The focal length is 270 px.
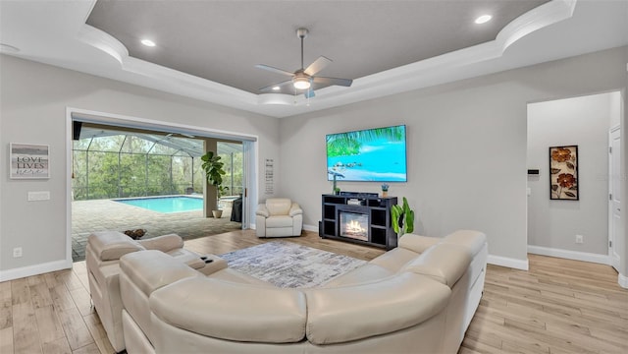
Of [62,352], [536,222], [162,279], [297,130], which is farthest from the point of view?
[297,130]

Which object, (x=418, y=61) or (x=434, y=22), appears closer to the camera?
(x=434, y=22)

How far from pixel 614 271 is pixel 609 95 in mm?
2488

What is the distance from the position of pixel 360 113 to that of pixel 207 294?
16.2 ft

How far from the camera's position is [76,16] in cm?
256

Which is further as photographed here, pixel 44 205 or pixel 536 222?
pixel 536 222

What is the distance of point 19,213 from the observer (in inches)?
138

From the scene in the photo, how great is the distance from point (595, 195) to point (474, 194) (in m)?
1.70

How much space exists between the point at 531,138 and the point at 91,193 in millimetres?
15115

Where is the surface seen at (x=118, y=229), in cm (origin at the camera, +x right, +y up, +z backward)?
(-463, -124, -634)

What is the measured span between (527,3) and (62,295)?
582cm

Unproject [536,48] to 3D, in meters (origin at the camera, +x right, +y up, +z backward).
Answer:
(2.67, 1.54, -3.22)

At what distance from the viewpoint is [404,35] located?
3.37 metres

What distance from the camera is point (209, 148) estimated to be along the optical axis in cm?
833

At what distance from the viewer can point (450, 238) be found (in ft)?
7.58

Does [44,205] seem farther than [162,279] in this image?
Yes

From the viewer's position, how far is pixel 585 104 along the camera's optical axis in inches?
159

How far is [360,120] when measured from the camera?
546 cm

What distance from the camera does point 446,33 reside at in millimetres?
3340

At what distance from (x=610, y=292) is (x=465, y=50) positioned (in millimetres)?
3370

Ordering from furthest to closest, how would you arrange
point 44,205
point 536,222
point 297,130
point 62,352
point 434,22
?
point 297,130
point 536,222
point 44,205
point 434,22
point 62,352

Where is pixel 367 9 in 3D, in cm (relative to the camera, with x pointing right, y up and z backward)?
(56, 176, -282)

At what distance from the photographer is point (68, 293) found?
2.99 meters
